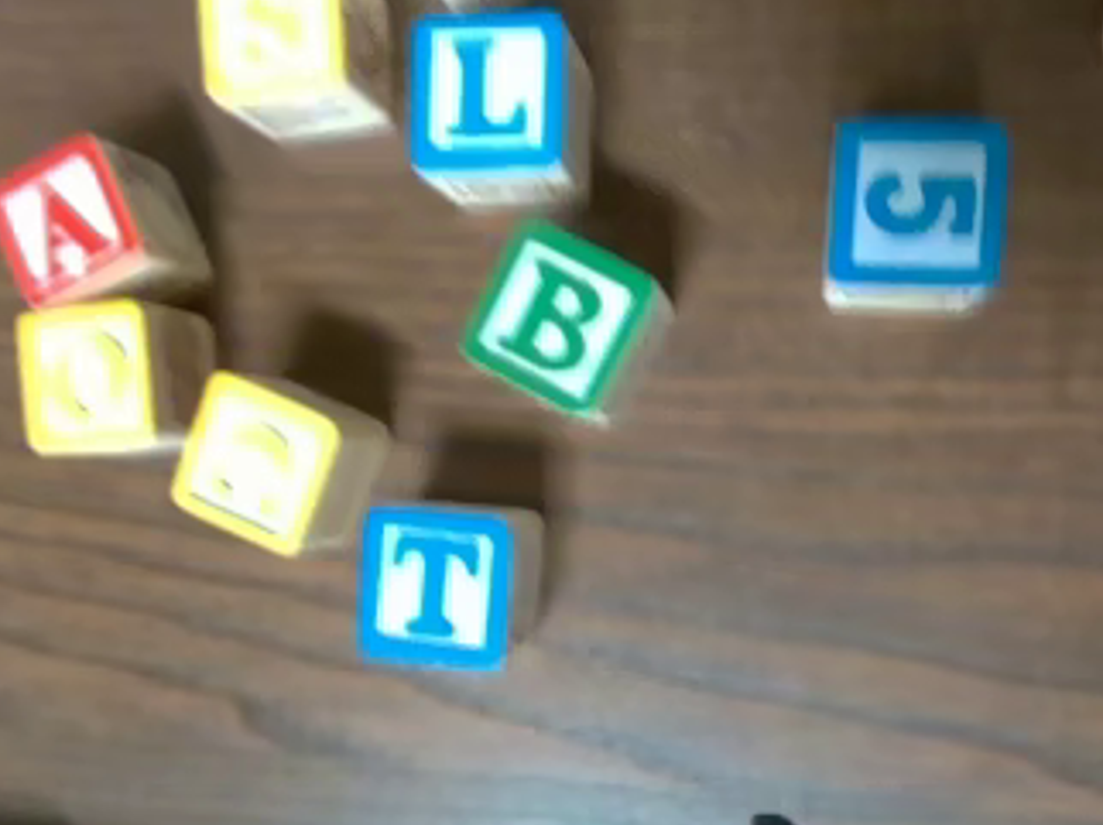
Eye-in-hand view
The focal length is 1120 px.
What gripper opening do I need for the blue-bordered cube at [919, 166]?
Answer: 3.1 cm.
